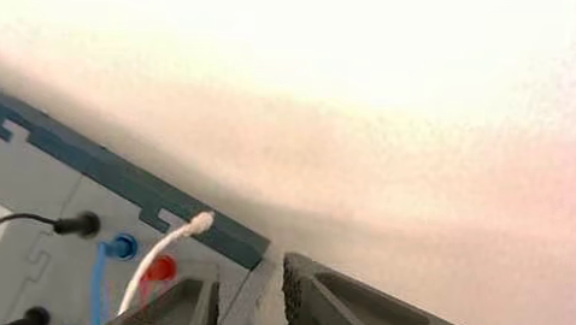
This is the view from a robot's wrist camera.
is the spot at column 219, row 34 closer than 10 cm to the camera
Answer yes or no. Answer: No.
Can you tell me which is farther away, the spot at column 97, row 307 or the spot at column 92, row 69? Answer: the spot at column 92, row 69
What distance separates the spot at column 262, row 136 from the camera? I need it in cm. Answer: About 34.4 cm from the camera.
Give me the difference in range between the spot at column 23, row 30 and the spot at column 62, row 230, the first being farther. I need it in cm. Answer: Looks like 13.4 cm.
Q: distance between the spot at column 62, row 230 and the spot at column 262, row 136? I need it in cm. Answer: approx 15.6 cm
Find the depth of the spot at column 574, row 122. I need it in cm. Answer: Estimated at 34.4 cm.
